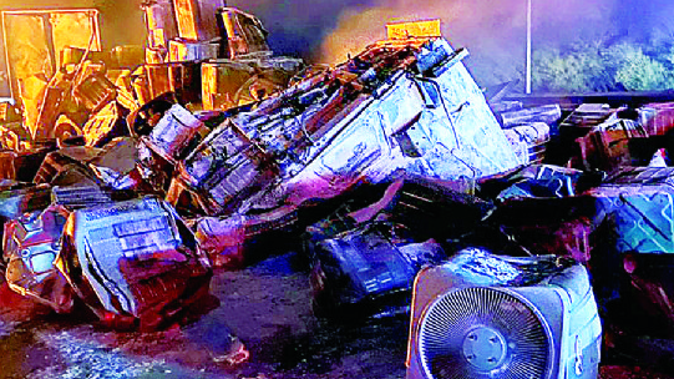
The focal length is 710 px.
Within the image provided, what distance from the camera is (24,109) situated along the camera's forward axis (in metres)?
15.2

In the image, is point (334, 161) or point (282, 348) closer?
point (282, 348)

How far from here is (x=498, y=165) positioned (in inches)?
265

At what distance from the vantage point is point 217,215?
605cm

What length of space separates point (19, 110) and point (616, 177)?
13767mm

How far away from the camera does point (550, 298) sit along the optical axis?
2.76 m

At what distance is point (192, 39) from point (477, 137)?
22.4 feet

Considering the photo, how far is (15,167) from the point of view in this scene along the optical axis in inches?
337

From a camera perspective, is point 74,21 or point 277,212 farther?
point 74,21

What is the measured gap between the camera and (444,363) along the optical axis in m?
3.07

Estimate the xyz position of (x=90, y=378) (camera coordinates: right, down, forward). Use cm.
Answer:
(-132, 101, 384)

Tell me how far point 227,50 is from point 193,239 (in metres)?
7.49

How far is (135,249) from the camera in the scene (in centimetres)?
454

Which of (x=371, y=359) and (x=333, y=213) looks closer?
(x=371, y=359)

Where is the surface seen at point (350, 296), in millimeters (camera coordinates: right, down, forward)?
(82, 638, 4283)

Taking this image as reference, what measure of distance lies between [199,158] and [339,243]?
2.38 meters

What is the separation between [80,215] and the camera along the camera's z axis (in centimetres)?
444

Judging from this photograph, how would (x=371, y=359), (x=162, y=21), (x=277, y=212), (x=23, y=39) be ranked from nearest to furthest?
1. (x=371, y=359)
2. (x=277, y=212)
3. (x=162, y=21)
4. (x=23, y=39)

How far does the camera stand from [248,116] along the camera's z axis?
21.1ft

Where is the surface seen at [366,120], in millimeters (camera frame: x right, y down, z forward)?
(255, -593, 6039)

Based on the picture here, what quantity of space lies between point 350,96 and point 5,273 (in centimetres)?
311

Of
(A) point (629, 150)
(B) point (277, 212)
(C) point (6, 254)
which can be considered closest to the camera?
(C) point (6, 254)

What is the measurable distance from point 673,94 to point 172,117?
23.3 ft
